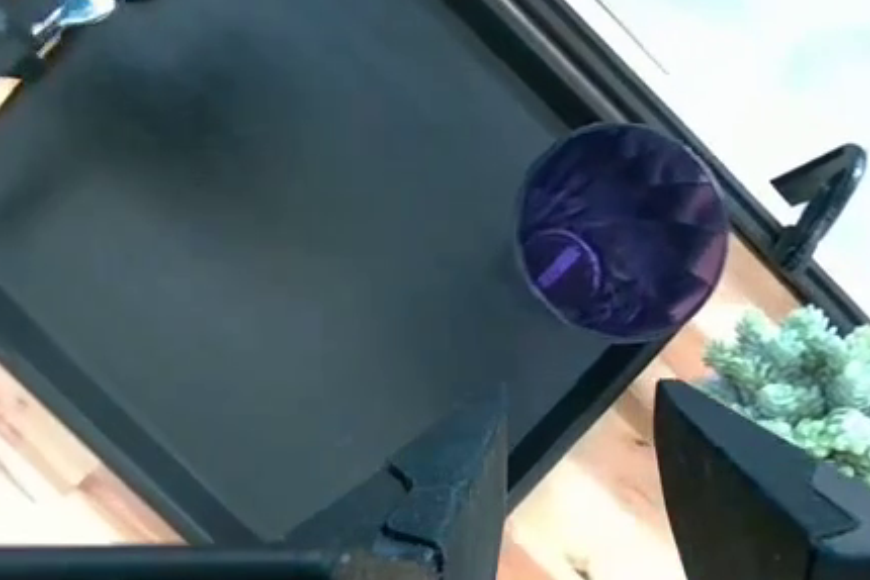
- Is the plant located at the right of the gripper, in this picture?
- Yep.
- on the wrist cam picture how far up or down is the plant from where the fingers aim
Round it.
- Down 4 in.
- In the direction the gripper is pointing, how far off is the plant? Round it.
- 7 in.
